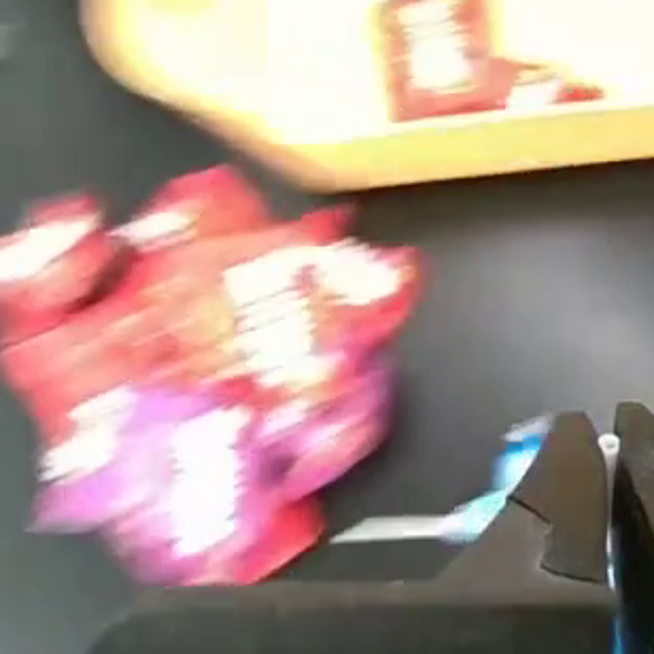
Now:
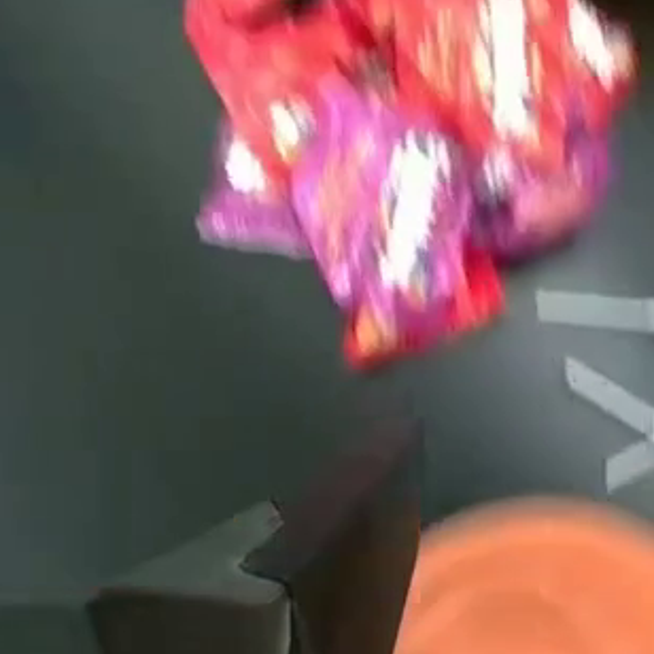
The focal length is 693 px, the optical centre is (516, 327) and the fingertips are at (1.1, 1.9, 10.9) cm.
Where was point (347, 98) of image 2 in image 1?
[140, 392]
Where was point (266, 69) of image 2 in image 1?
[75, 368]
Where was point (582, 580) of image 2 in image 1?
out of view
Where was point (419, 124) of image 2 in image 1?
[206, 396]
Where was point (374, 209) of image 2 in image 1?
[170, 489]
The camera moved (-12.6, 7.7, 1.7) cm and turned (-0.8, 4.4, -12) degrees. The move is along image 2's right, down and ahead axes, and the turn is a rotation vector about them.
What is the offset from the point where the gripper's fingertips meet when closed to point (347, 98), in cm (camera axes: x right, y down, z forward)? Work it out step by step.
Match in image 1: (140, 392)
Lens distortion: small
Corrected for the turn = (140, 392) rotated by (0.8, -4.4, 12) degrees = (64, 296)
Disparity in x = 64 - 347 = -283 px
Pixels from centre = 64 - 516 = -452 px
Depth = (focal length · move right - pixels from centre · move ahead) / disparity = (693 · (-12.6) - (-452) · 1.7) / (-283) = (-8731.8 - (-768.4)) / (-283) = -7963.4 / (-283) = 28.1 cm
Right of the camera = (x - centre x) · depth / focal length = (347 - 516) · 28.1 / 693 = -6.9 cm
Down from the camera = (y - centre y) · depth / focal length = (98 - 327) · 28.1 / 693 = -9.3 cm
Offset = (right, down, depth) - fingertips = (-6.9, -9.3, 28.1) - (1.1, 1.9, 10.9) = (-8.0, -11.2, 17.2) cm
Between the fingers? no
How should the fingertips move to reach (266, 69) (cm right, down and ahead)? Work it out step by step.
Match in image 1: (75, 368)
Lens distortion: small
Corrected for the turn = (75, 368) rotated by (0.8, -4.4, 12) degrees = (-1, 257)
Disparity in x = -1 - 266 = -267 px
Pixels from centre = -1 - 516 = -517 px
Depth = (focal length · move right - pixels from centre · move ahead) / disparity = (693 · (-12.6) - (-517) · 1.7) / (-267) = (-8731.8 - (-878.9)) / (-267) = -7852.9 / (-267) = 29.4 cm
Right of the camera ≈ -10.7 cm
Down from the camera ≈ -11.1 cm
Offset = (right, down, depth) - fingertips = (-10.7, -11.1, 29.4) - (1.1, 1.9, 10.9) = (-11.8, -13.0, 18.5) cm
Between the fingers? no
